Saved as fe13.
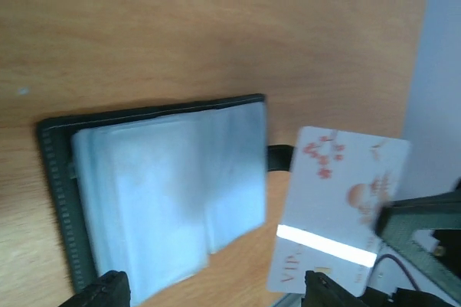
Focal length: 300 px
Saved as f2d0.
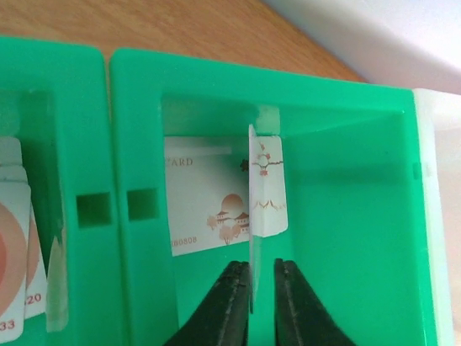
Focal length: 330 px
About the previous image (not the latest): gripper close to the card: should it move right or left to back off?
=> left
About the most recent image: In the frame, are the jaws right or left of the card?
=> right
